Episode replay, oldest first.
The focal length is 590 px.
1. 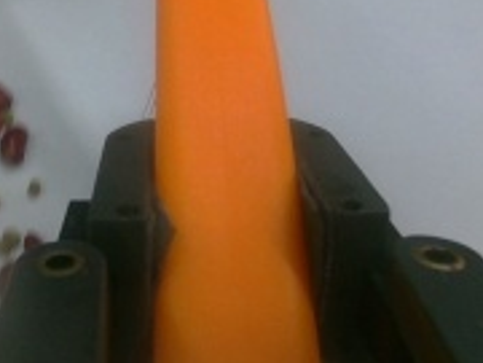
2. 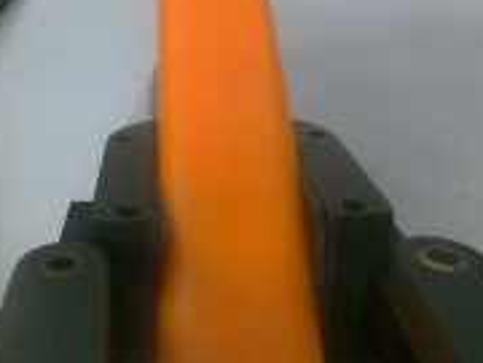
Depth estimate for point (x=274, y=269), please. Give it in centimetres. 8.0 centimeters
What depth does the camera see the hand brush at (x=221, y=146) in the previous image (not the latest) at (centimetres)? 8.6 centimeters
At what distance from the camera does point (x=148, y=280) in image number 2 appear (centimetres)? 7.7 centimeters
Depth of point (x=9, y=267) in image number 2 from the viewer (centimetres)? 18.4 centimeters
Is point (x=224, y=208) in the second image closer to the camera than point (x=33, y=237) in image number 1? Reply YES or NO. YES
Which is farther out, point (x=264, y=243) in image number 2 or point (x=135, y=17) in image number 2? Point (x=135, y=17) in image number 2
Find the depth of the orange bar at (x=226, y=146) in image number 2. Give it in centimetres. 8.6 centimeters
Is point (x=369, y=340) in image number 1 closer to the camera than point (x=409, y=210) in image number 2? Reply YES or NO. YES
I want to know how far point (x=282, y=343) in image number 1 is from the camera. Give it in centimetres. 7.7 centimeters
